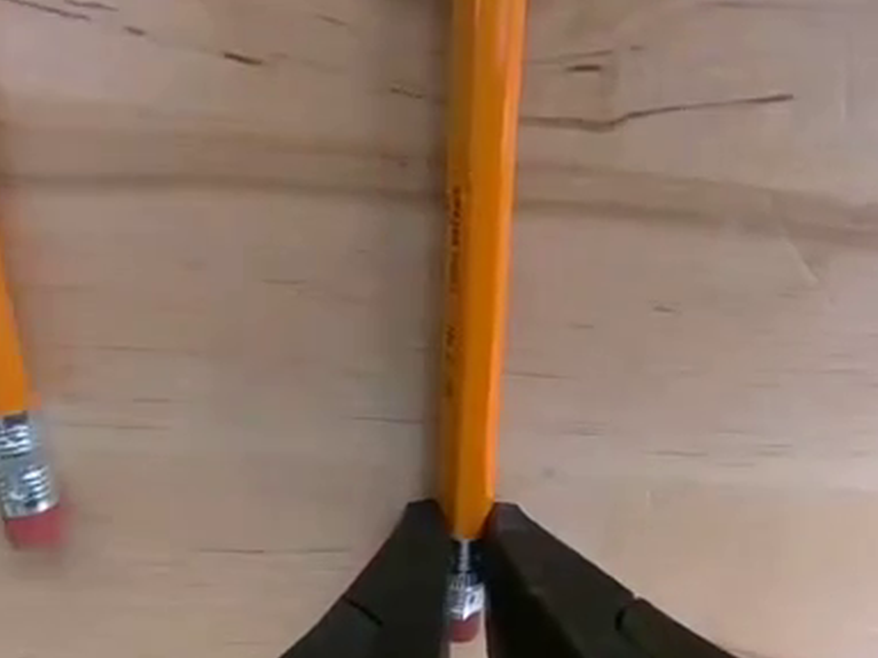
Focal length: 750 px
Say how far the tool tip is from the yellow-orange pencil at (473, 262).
~4.1 centimetres

